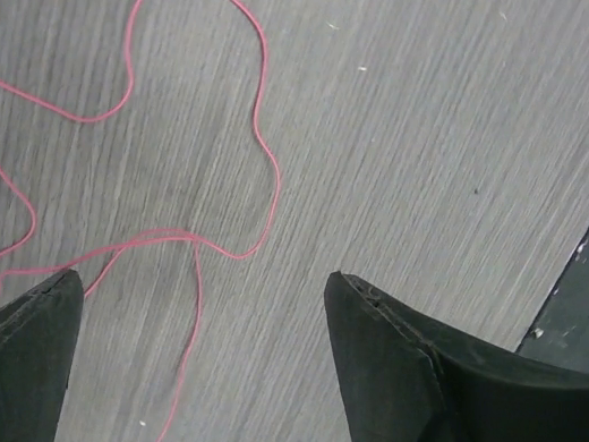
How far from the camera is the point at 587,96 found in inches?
10.63

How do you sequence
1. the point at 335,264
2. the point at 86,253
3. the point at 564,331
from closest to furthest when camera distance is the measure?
the point at 86,253, the point at 335,264, the point at 564,331

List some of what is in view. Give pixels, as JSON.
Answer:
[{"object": "single thin red strand", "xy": [129, 81]}]

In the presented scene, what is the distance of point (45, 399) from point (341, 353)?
7.7 cm

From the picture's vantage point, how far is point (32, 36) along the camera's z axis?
16.5cm

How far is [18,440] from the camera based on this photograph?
91mm

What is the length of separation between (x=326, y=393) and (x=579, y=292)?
0.168 meters

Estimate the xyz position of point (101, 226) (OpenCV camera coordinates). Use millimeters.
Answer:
(-83, 2, 201)

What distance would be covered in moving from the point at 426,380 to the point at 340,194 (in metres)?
0.156

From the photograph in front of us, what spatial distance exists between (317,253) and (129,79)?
12.1cm

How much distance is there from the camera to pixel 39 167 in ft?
0.598

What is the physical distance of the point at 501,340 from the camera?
31.9 cm

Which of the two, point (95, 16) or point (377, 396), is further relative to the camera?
point (95, 16)

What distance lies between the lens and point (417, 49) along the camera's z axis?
22.5 cm

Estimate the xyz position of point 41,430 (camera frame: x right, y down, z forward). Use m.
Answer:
(-0.057, 0.048, 0.104)

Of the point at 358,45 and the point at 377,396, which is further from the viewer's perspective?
the point at 358,45

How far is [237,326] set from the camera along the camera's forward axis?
245mm

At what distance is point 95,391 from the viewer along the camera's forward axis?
0.752ft
